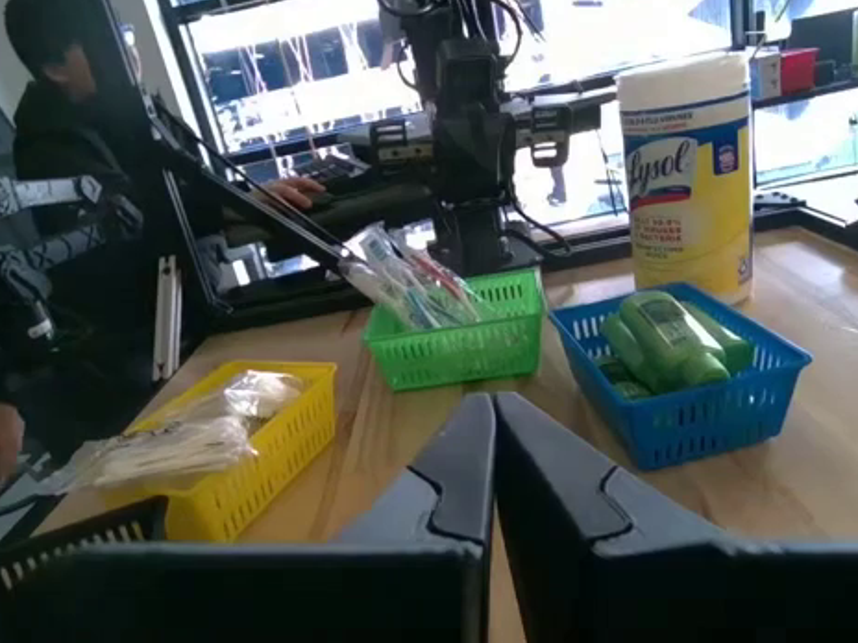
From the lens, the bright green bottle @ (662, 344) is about 358 millimeters away.
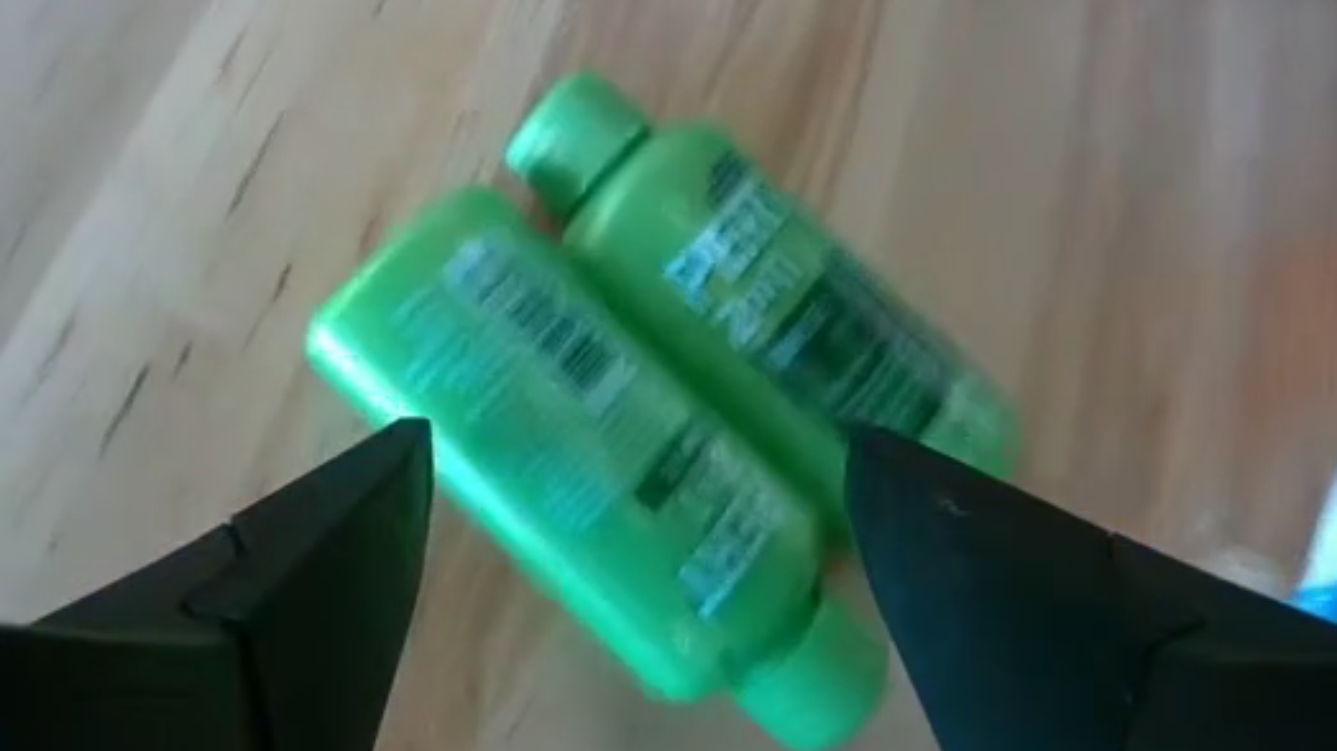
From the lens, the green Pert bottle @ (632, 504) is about 119 millimeters away.
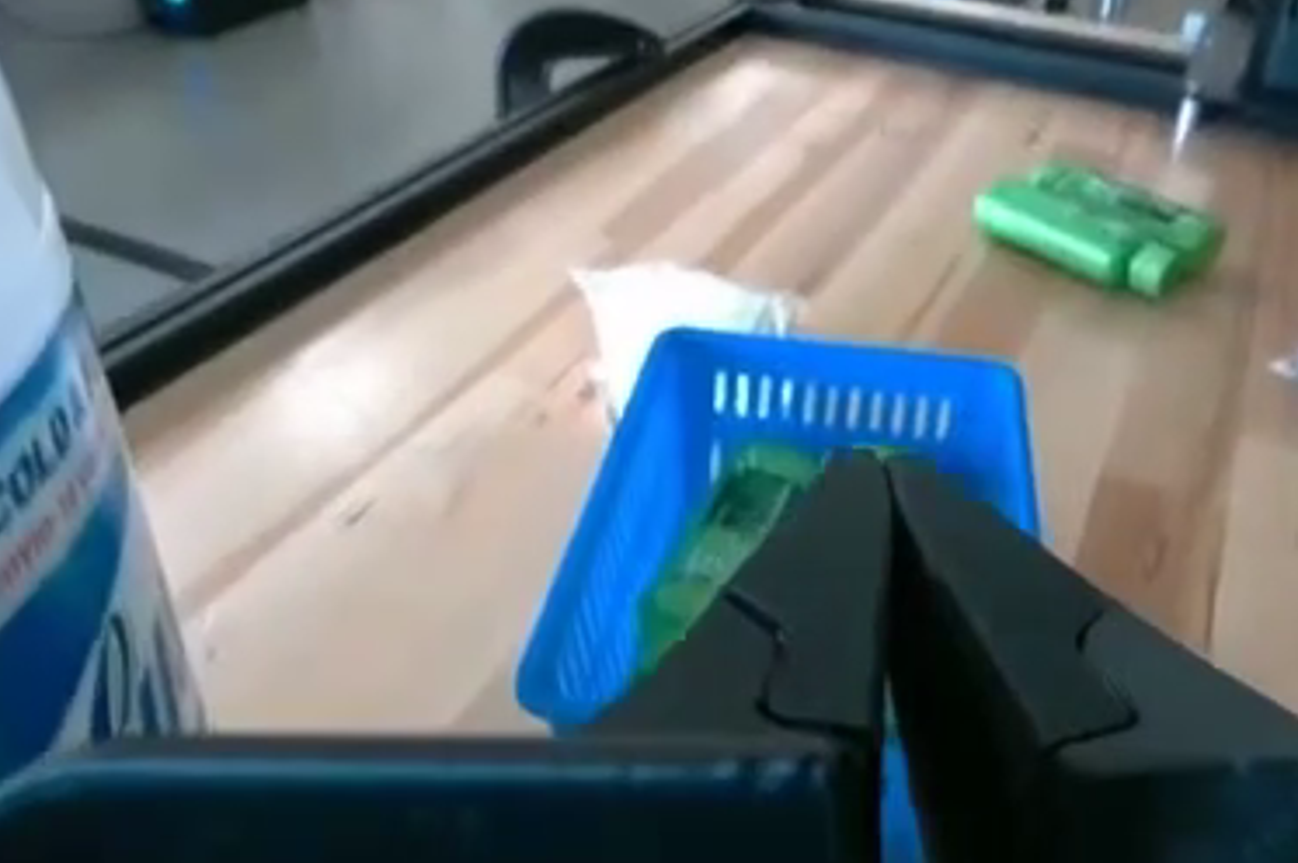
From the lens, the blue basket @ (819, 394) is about 353 millimeters away.
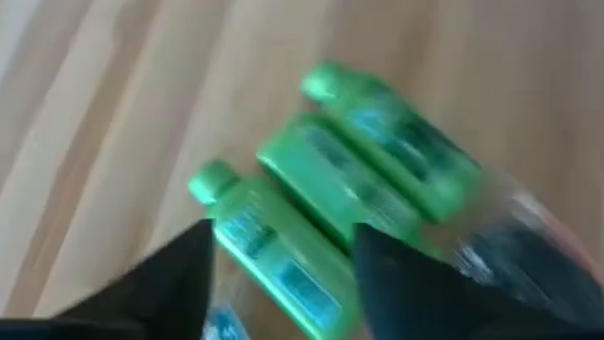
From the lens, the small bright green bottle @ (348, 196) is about 181 millimeters away.
